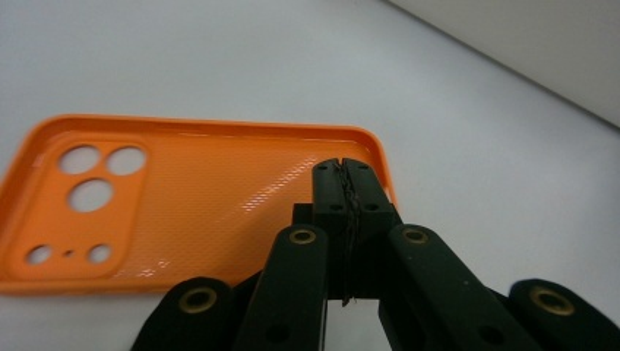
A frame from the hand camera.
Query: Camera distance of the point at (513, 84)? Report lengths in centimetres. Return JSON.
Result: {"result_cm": 20.9}
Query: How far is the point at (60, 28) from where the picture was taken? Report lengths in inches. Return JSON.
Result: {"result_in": 7.4}
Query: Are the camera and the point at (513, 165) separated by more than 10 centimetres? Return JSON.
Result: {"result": true}
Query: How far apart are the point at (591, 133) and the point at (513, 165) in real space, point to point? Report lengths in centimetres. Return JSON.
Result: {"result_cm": 6.8}
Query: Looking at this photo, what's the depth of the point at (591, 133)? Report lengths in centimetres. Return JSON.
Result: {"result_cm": 19.1}
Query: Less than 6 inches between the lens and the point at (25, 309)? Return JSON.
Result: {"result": true}
